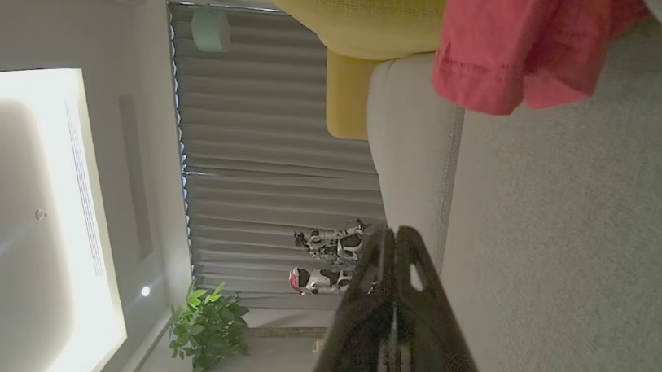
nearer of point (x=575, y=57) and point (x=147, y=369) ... point (x=575, y=57)
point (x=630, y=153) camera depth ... 0.15 metres
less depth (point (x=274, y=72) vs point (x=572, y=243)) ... point (x=572, y=243)
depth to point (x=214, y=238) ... 4.39 metres
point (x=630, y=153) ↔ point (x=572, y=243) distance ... 0.06 metres
